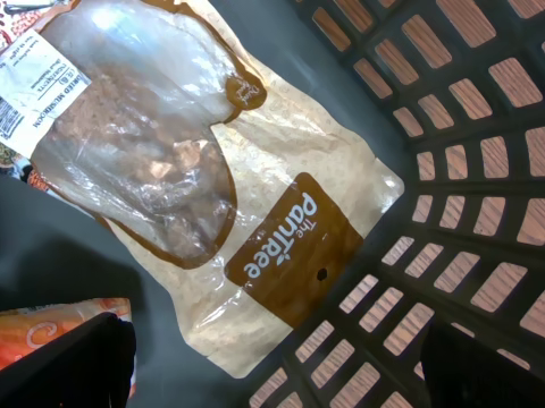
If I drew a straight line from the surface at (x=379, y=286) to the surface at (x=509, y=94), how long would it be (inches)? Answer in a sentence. The 3D distance between the surface at (x=379, y=286) and the surface at (x=509, y=94) comes to 4.3 inches.
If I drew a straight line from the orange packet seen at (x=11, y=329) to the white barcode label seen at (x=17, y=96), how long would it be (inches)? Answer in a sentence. The 3D distance between the orange packet seen at (x=11, y=329) and the white barcode label seen at (x=17, y=96) comes to 4.0 inches.
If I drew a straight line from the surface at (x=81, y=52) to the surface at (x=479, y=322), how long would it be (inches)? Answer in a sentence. The 3D distance between the surface at (x=81, y=52) and the surface at (x=479, y=322) comes to 8.2 inches.
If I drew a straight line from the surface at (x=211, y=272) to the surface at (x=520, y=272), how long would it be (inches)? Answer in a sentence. The 3D distance between the surface at (x=211, y=272) and the surface at (x=520, y=272) comes to 5.3 inches.
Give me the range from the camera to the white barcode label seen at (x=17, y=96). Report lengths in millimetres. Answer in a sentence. Seen from the camera, the white barcode label seen at (x=17, y=96) lies at a depth of 165 millimetres.
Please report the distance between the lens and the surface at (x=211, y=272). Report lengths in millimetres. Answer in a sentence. The surface at (x=211, y=272) sits 187 millimetres from the camera.
